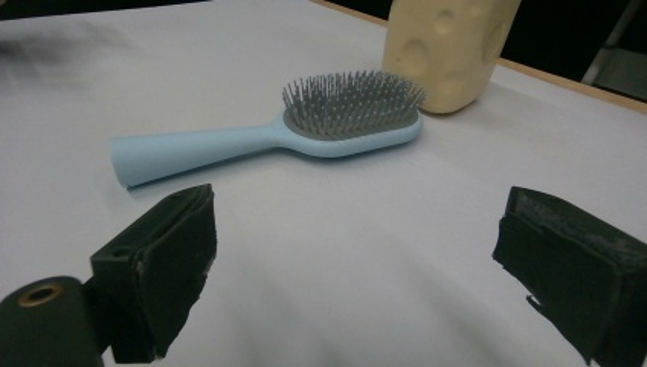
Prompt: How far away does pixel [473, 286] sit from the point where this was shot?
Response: 16.8 centimeters

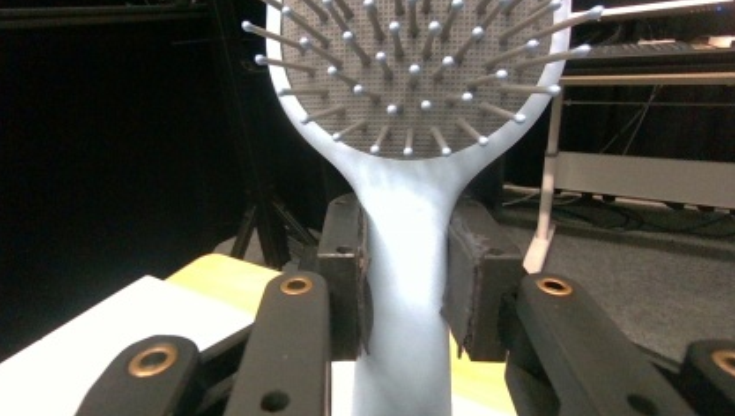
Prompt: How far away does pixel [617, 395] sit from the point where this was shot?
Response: 4.7 centimeters

